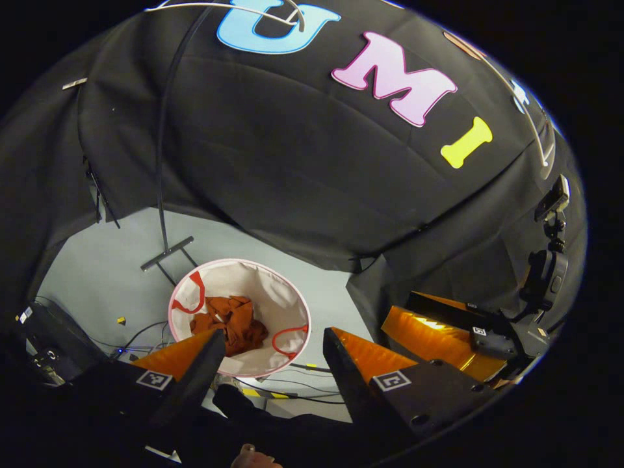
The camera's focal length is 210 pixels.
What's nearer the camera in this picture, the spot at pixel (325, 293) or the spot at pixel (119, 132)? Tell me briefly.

The spot at pixel (119, 132) is closer to the camera.

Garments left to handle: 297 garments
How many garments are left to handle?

297 garments

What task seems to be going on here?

A gripper seems to be handling laundry, with a piece of cloth in a basket.

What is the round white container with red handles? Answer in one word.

Basket

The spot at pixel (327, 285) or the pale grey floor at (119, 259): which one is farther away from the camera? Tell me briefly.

It's the spot at pixel (327, 285).

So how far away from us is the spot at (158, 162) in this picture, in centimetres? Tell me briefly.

About 42.5 centimetres from the camera.

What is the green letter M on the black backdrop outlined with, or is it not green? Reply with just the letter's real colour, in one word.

Pink

